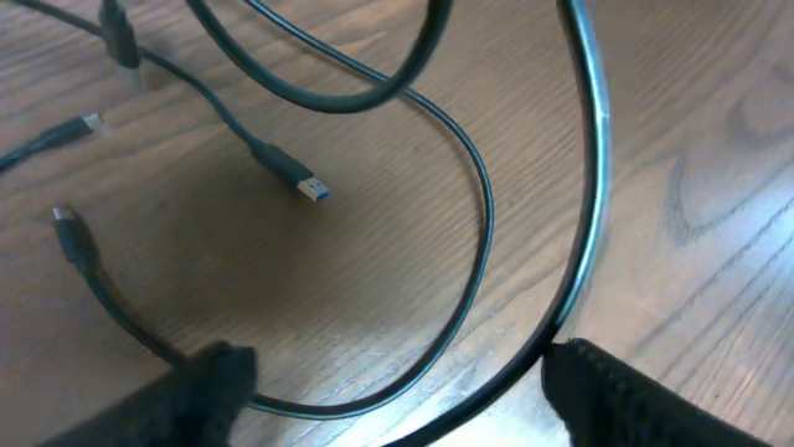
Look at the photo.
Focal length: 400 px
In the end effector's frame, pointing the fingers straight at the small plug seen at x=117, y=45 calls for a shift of 0.153 m to the left and 0.064 m up.
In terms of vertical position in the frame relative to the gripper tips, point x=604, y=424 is further down.
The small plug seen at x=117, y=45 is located 0.234 m from the end effector's fingertips.
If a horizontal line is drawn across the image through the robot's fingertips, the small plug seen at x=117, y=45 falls above it.
